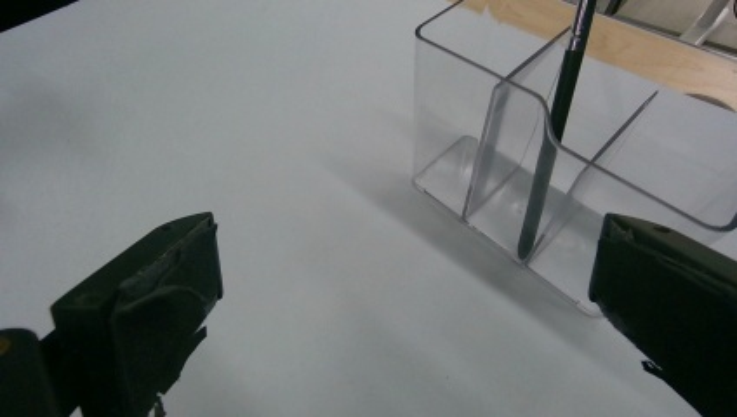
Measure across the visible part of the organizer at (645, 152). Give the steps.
Real size ≈ 12.2 cm
Edge pixels: (416, 90), (714, 239)
Size in the image = √((714 - 416)² + (239 - 90)²) = 333 px
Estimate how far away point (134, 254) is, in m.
0.07
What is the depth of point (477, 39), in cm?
18.8
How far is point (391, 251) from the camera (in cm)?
21.4
